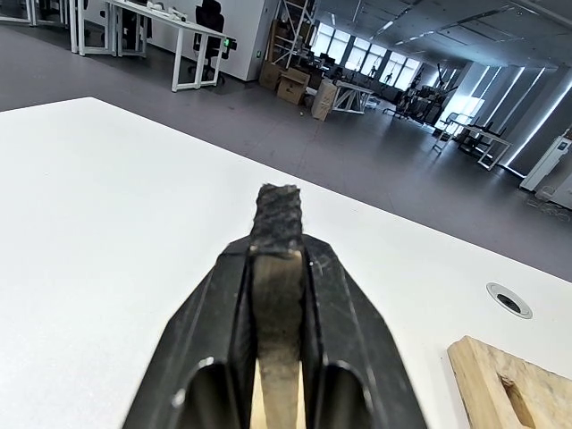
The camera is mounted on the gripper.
From the viewpoint of this photo, point (487, 375) is 22 cm away.
Seen from the camera, point (96, 359) lies at a depth of 18 cm.
Point (113, 353) lies at roughly 19 cm from the camera.
Depth-wise, of point (106, 352) and point (505, 288), the nearer is point (106, 352).
From the lens, point (29, 295) is about 21 cm away.
The estimated depth of point (59, 297) from the camera is 21 cm.
